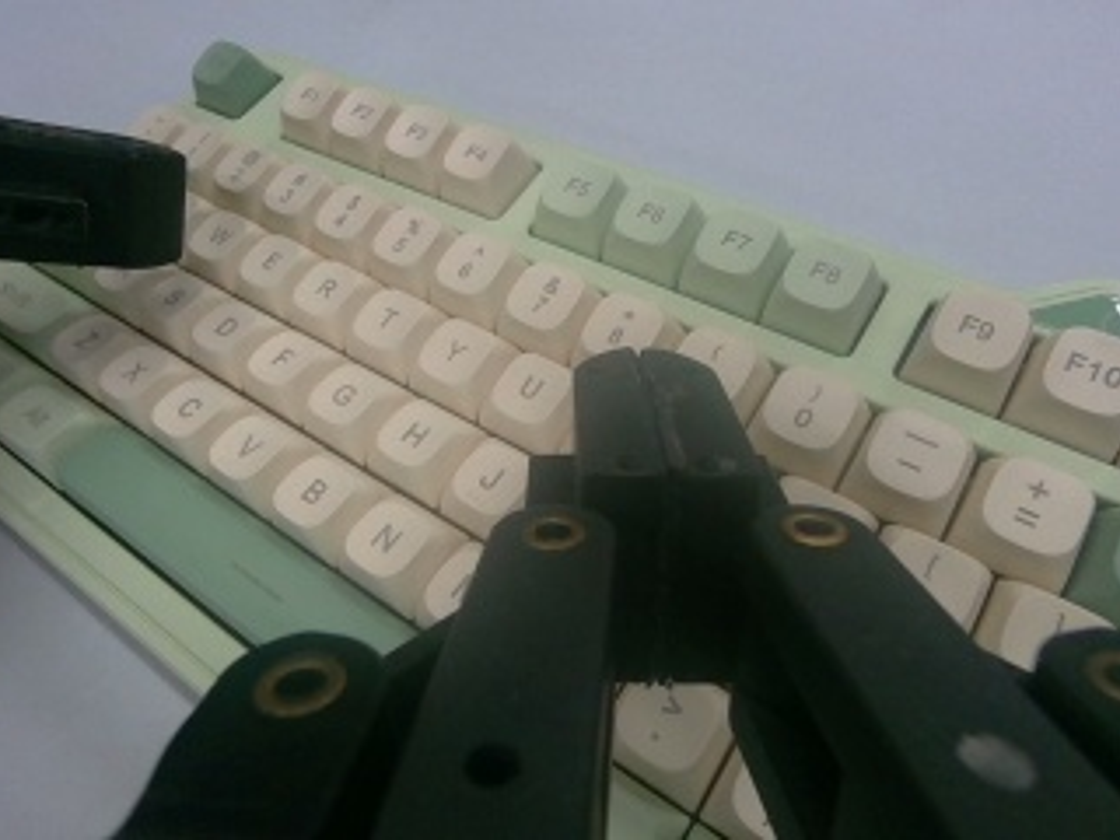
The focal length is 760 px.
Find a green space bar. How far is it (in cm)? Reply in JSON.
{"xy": [253, 579], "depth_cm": 13.3}
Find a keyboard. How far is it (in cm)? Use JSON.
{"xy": [246, 421], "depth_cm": 15.2}
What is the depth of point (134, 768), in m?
0.147
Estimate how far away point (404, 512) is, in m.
0.137
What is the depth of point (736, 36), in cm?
25.6
